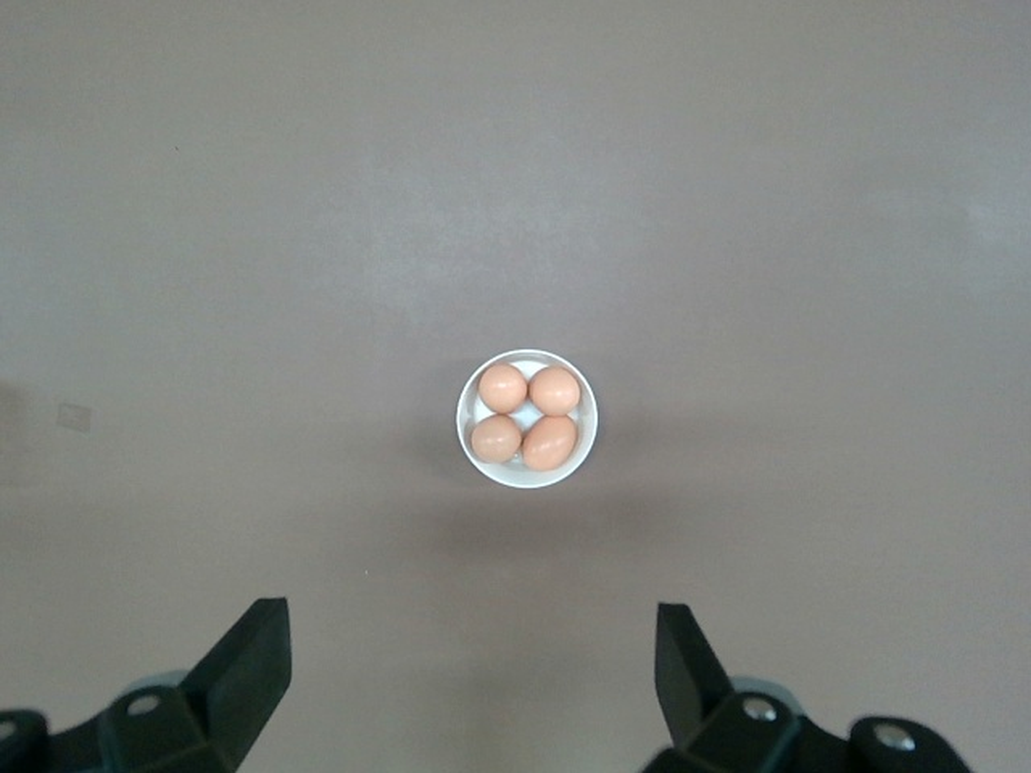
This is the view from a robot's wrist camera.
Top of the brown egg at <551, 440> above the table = 5 cm
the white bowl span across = 12 cm
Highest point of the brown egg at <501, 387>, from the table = 5 cm
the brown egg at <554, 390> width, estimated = 4 cm
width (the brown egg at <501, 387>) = 4 cm
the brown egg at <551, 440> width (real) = 4 cm
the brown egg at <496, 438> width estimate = 4 cm
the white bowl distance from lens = 55 cm
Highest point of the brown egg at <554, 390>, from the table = 6 cm
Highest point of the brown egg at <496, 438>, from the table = 5 cm
